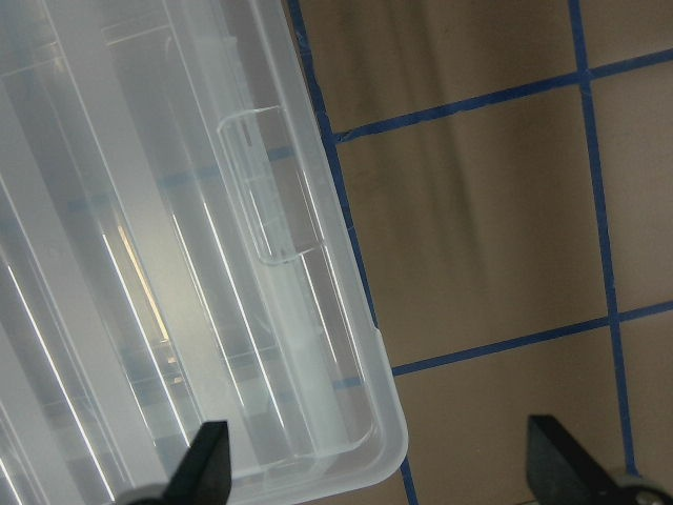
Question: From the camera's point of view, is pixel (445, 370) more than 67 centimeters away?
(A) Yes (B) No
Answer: (B)

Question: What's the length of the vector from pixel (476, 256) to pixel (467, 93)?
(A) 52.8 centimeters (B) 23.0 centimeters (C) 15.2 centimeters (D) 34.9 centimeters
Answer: (C)

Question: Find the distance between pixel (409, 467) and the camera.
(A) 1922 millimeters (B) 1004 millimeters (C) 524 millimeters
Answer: (C)

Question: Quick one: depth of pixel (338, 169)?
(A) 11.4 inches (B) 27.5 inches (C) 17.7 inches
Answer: (C)

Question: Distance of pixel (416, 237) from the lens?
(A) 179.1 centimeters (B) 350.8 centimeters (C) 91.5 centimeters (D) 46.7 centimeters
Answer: (D)

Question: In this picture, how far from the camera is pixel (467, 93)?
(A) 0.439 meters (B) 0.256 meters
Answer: (A)

